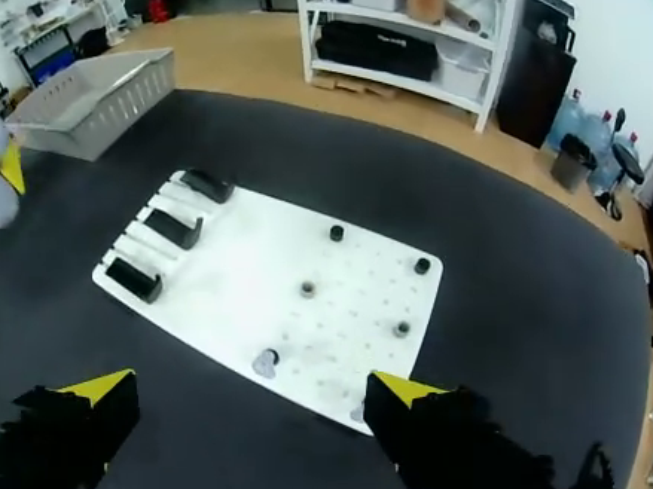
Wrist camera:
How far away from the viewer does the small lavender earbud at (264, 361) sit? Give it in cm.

Approx. 18.4 centimetres

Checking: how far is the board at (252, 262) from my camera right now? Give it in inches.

Approx. 10.3 inches

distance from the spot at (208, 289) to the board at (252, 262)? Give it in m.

Approx. 0.043 metres

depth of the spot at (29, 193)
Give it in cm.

Approx. 32.1 centimetres

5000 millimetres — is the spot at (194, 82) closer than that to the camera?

Yes

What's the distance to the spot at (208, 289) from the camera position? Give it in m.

Approx. 0.246 metres

